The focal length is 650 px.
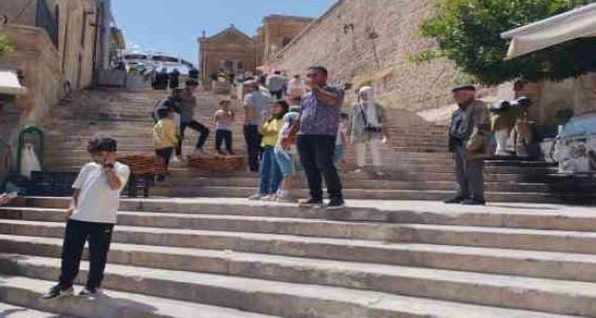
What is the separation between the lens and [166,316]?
4450mm

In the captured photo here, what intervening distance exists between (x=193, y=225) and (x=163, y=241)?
40 centimetres

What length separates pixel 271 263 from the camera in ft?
16.4

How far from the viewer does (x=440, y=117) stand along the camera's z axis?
1793 centimetres

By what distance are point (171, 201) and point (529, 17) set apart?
5.60 m

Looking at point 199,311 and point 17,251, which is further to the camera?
point 17,251

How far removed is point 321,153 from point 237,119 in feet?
30.2

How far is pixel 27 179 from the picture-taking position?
327 inches

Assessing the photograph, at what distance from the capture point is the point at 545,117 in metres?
12.1

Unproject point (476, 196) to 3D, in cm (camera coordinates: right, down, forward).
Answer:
(187, 39, 682)

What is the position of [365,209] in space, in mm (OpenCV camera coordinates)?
(590, 438, 5727)

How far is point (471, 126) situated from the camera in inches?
269

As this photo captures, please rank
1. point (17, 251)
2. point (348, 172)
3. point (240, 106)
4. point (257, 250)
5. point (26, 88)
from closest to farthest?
point (257, 250), point (17, 251), point (348, 172), point (26, 88), point (240, 106)

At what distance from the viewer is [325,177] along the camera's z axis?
19.7ft

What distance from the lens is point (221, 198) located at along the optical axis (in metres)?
8.16

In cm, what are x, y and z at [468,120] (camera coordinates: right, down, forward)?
(180, -41, 685)

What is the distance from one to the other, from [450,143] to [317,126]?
6.41 feet

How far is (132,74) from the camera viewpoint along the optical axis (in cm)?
2562

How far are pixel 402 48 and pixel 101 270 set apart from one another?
64.7 feet

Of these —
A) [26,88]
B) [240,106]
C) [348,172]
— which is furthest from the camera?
[240,106]

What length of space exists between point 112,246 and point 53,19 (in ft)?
37.7

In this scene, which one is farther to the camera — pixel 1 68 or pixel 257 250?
pixel 1 68
